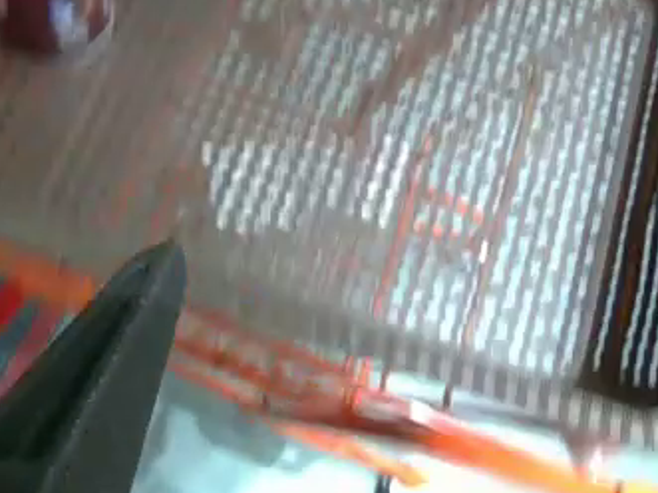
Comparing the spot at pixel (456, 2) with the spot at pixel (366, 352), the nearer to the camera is the spot at pixel (366, 352).
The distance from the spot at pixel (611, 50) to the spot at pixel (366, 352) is 28.2 cm.
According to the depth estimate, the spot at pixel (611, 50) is 42.9 cm from the camera.
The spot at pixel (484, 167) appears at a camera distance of 40.0 cm.
